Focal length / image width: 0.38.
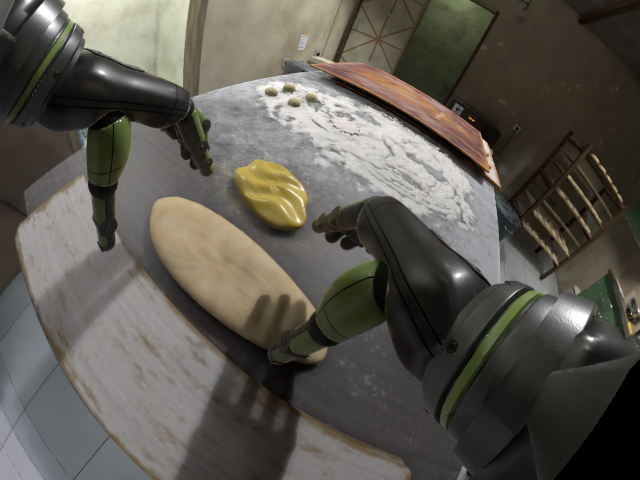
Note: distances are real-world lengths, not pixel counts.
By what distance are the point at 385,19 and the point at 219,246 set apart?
289.9 centimetres

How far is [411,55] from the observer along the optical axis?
283.0 cm

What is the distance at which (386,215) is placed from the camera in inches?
4.54

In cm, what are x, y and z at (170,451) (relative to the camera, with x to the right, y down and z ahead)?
(-12.9, 18.2, 12.2)

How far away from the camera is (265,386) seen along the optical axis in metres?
0.20

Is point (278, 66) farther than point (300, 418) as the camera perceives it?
Yes

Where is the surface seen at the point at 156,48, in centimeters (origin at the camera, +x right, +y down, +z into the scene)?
(-191.2, -223.9, 172.4)

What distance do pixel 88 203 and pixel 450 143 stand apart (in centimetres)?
96.6

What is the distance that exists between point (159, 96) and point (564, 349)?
0.20 meters

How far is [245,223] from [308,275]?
106 millimetres

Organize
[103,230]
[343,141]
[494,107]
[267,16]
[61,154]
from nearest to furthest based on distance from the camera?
1. [103,230]
2. [343,141]
3. [61,154]
4. [267,16]
5. [494,107]

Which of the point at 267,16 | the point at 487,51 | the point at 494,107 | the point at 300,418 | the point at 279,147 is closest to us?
the point at 300,418

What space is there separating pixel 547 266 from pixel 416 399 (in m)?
3.54

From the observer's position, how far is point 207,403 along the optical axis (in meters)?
0.16

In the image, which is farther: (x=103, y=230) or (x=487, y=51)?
(x=487, y=51)

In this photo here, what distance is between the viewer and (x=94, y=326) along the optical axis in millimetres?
155

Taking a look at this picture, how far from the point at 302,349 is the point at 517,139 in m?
3.21

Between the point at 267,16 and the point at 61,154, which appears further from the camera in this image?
the point at 267,16

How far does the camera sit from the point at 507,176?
2310 millimetres

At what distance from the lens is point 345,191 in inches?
15.76

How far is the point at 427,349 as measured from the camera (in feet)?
0.21

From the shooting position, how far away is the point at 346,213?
0.532 ft

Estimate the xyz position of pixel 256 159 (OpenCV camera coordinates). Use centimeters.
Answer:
(-10.7, -13.6, 38.4)
